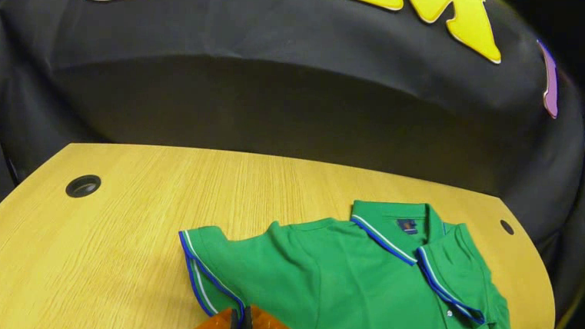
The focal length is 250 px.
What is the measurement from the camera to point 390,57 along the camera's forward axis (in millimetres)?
326

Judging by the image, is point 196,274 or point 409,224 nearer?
point 196,274

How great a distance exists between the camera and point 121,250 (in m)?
0.181

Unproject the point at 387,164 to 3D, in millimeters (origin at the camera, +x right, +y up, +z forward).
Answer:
(181, 7, 443)

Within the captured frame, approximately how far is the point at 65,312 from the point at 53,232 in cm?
11.7

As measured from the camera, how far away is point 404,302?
0.192m

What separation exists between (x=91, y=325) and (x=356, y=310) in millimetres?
233

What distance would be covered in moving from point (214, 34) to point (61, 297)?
1.296 feet

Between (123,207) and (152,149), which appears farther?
(152,149)

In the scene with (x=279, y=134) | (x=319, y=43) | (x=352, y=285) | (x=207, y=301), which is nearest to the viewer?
(x=207, y=301)

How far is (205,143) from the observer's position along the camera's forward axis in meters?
0.384

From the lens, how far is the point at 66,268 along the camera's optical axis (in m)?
0.137

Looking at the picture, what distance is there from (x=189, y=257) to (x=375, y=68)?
0.370 metres

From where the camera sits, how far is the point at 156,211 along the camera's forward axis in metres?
0.243

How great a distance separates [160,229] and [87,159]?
0.229 metres

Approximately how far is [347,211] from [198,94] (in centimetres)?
28.3

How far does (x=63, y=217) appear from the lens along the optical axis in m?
0.187

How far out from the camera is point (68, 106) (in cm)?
29.3

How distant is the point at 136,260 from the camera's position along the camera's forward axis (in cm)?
17.7

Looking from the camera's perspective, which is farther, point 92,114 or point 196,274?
point 92,114

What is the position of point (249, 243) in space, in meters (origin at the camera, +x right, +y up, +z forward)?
(-0.042, -0.089, 0.229)

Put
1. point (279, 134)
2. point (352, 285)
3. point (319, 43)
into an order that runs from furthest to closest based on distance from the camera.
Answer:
point (279, 134), point (319, 43), point (352, 285)

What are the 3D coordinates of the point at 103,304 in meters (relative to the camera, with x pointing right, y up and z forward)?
(-0.152, -0.126, 0.124)
